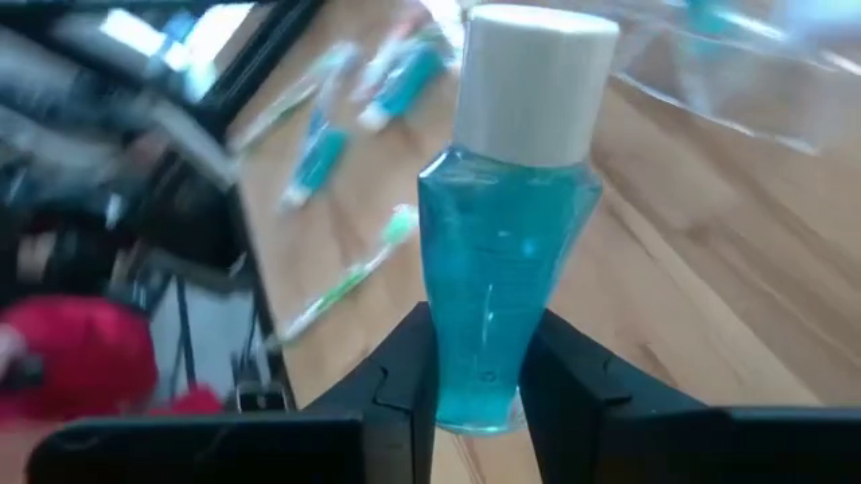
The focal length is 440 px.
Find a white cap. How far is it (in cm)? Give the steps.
Position in the image: (534, 92)
Endpoints: (460, 75), (601, 96)
Size in the image = sqrt((601 - 460)^2 + (96 - 75)^2) = 143 px
Real size: about 2.1 cm
Depth = focal length * real size / size in the image = 440 * 2.1 / 143 = 6.5 cm
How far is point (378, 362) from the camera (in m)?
0.072
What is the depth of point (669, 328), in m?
0.235
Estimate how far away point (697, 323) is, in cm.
22.8
